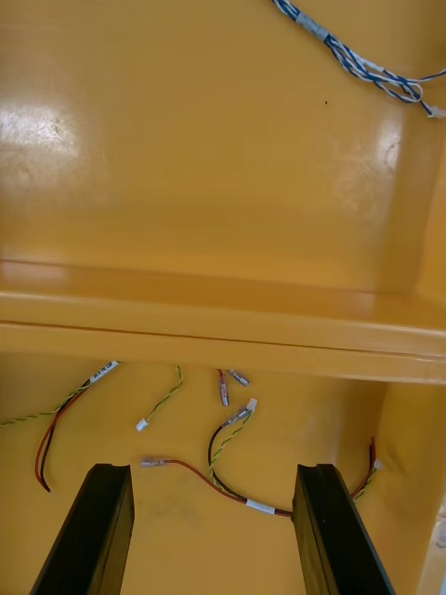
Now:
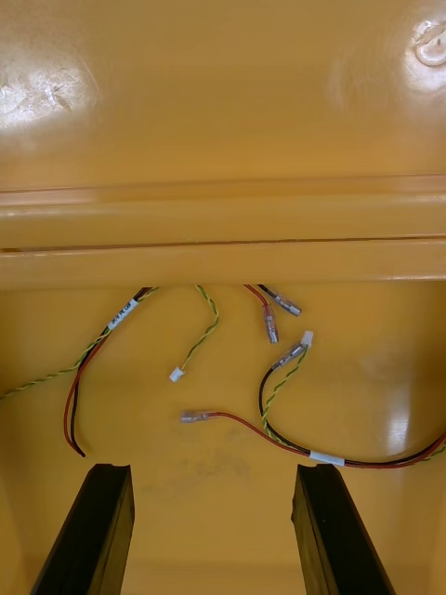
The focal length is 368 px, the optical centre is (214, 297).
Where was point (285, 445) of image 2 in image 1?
[227, 493]
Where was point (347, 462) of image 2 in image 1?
[276, 511]
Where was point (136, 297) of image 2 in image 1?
[118, 360]
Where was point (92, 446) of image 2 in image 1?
[57, 483]
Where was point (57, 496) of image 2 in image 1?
[16, 529]
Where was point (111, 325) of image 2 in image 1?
[92, 379]
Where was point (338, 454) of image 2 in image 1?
[270, 503]
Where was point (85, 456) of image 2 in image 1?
[50, 491]
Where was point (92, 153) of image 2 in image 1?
[96, 243]
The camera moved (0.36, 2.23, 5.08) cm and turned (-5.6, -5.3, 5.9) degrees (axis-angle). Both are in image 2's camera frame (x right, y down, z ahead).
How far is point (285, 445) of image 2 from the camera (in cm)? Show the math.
Same point in image 1: (227, 493)
Lens distortion: small
Corrected for the turn = (227, 493) rotated by (5.6, 5.3, -5.9) degrees = (278, 447)
Parallax in x = 278 - 285 = -7 px, too small to triangulate
Depth ≈ 22.8 cm
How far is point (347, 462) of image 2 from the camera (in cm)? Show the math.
Same point in image 1: (276, 511)
Lens distortion: small
Corrected for the turn = (276, 511) rotated by (5.6, 5.3, -5.9) degrees = (327, 461)
Parallax in x = 327 - 347 = -20 px
Pixels from centre = 327 - 214 = 113 px
Depth = (focal length * move right - pixels from centre * move ahead) / parallax = (368 * 0.36 - 113 * 5.08) / (-20) = (132.48 - 574.04) / (-20) = -441.56 / (-20) = 22.1 cm
